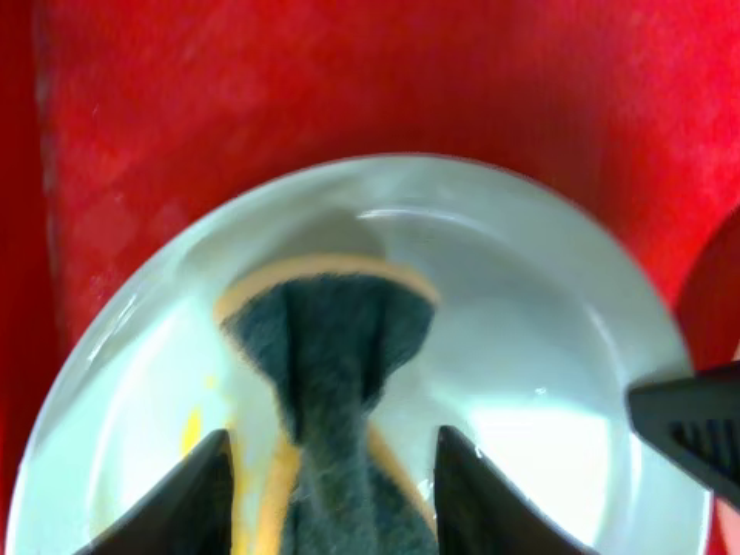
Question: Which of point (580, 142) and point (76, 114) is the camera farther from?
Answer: point (580, 142)

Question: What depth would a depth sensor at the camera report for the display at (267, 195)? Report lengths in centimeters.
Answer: not in this picture

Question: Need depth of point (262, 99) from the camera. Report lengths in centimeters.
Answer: 13.6

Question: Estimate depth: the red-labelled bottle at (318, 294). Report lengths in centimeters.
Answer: no red-labelled bottle visible

